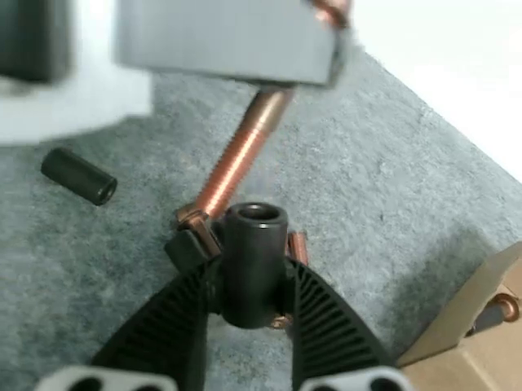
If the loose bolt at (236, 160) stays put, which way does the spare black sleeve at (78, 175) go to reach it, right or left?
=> right
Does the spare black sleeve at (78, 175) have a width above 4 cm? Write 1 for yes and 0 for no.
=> 0
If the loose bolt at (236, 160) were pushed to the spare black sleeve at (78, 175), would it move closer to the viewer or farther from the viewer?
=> farther
